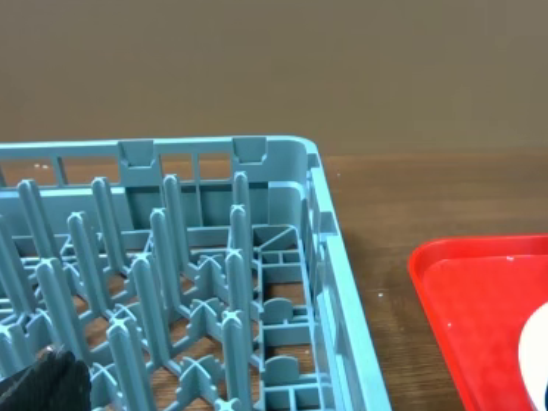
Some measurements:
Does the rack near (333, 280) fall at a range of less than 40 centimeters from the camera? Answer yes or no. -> yes
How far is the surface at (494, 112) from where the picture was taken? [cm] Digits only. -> 60.0
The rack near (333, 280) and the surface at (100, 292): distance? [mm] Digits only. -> 196
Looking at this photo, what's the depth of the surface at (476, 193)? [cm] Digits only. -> 52.2
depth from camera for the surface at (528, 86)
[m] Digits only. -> 0.585
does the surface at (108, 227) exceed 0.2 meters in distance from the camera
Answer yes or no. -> yes
